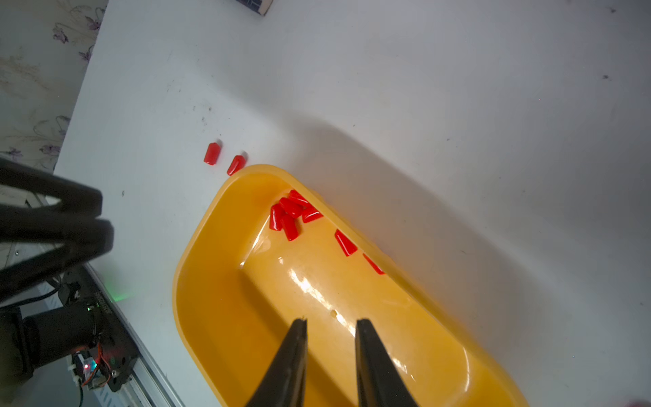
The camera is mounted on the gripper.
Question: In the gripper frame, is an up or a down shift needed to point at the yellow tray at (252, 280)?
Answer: down

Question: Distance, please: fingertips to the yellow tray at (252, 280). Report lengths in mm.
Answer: 166 mm

